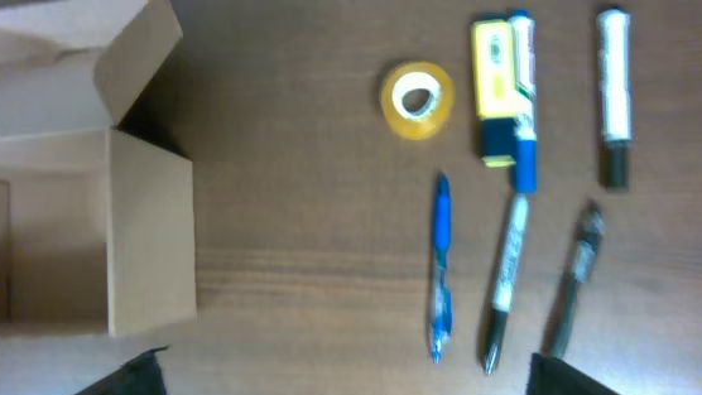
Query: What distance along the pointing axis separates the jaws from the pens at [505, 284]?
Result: approximately 18.9 cm
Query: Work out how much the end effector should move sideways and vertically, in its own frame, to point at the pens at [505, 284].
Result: 11.4 cm to the right / 9.6 cm down
